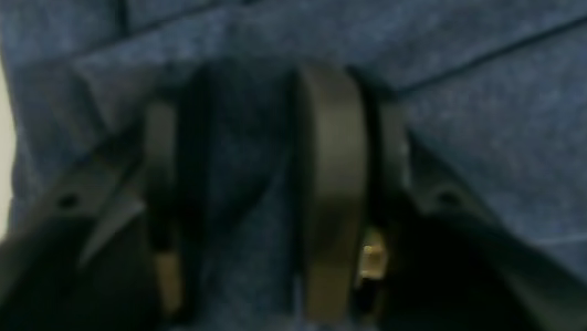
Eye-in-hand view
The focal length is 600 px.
closer: the spot at pixel (x=52, y=26) or the spot at pixel (x=565, y=298) ... The spot at pixel (x=565, y=298).
Euclidean the spot at pixel (x=11, y=190)–the spot at pixel (x=52, y=26) ... 43 millimeters.
the spot at pixel (x=209, y=4) depth value ... 105 millimeters.
d(the spot at pixel (x=484, y=151), the spot at pixel (x=266, y=50)) ... 44 millimeters.
range to the spot at pixel (x=266, y=50) ... 107 millimeters.
viewer distance to the spot at pixel (x=233, y=219) ... 113 millimeters.
